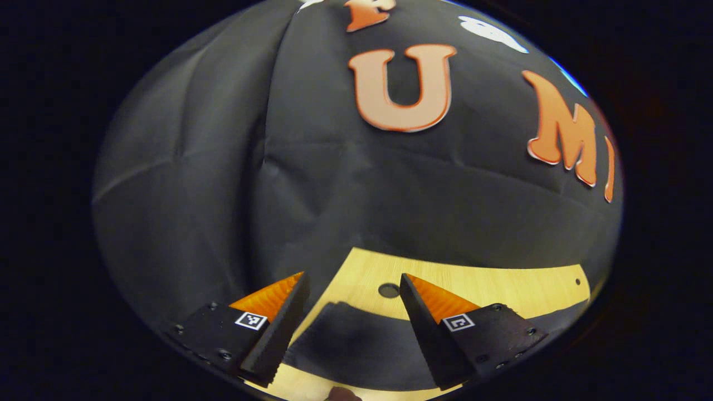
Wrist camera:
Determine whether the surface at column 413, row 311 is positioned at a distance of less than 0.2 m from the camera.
Yes
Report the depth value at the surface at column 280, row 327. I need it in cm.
The surface at column 280, row 327 sits about 6.8 cm away.
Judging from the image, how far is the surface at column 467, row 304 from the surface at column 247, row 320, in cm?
roughly 13.3 cm
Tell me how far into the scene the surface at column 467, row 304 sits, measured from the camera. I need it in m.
It's roughly 0.082 m from the lens.
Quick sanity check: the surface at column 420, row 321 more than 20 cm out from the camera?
No
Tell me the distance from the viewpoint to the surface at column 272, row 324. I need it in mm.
About 67 mm.
